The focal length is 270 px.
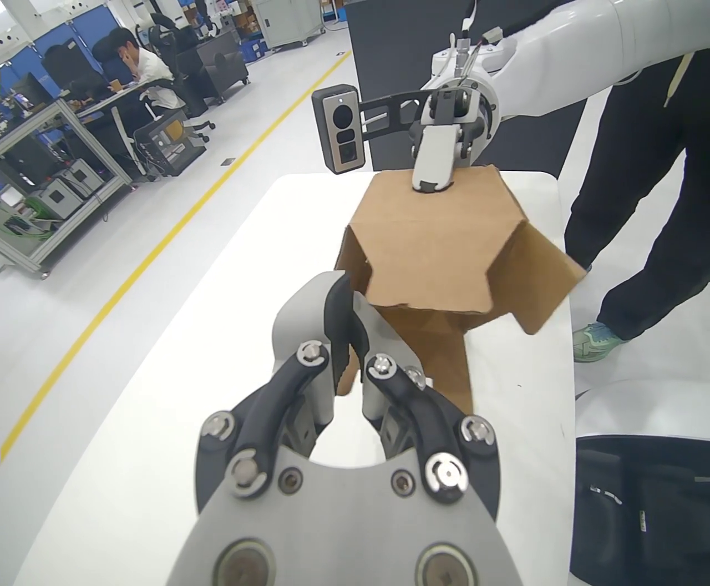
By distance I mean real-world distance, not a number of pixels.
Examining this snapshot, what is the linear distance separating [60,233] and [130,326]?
4.734 feet

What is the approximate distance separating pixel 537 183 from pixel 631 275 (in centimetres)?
97.4

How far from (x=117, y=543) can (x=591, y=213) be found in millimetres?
1252

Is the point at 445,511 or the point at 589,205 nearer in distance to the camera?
the point at 445,511

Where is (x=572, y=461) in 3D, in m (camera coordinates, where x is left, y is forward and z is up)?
(-0.215, 0.234, -0.157)

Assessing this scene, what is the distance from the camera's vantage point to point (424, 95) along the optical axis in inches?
9.28

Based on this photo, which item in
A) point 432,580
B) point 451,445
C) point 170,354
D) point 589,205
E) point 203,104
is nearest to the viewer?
point 432,580

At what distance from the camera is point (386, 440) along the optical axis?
0.283ft

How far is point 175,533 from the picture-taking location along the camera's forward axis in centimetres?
28.1

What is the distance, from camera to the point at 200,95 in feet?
10.477

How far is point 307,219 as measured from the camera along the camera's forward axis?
540 millimetres

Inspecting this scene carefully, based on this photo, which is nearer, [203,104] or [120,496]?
[120,496]

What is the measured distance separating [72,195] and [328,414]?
122.79 inches

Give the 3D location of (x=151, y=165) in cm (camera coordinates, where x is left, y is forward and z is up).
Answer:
(183.0, 239.0, 122.9)

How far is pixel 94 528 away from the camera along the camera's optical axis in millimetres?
299

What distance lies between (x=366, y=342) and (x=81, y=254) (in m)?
2.899

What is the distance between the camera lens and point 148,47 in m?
2.354

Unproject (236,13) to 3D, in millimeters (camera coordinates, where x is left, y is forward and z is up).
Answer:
(1916, 4203, 4912)

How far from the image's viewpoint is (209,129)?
2.956 metres

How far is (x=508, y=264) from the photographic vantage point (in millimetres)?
120

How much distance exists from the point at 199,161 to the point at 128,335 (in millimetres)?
1886

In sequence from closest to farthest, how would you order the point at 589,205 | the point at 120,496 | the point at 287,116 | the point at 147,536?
the point at 147,536 < the point at 120,496 < the point at 589,205 < the point at 287,116
